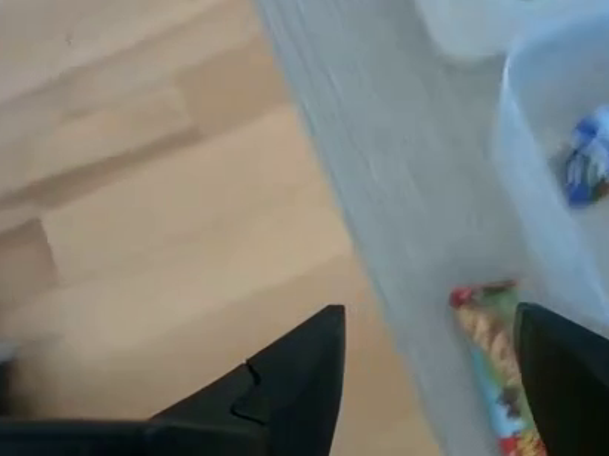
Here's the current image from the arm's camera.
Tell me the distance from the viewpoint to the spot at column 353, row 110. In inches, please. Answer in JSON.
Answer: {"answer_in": 11.1}
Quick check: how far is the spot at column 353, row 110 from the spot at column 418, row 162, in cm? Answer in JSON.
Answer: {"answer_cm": 4.9}
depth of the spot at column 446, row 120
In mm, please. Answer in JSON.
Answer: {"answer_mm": 271}
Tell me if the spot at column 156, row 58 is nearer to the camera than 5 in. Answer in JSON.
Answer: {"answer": false}
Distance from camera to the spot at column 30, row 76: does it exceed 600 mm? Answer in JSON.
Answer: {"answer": false}
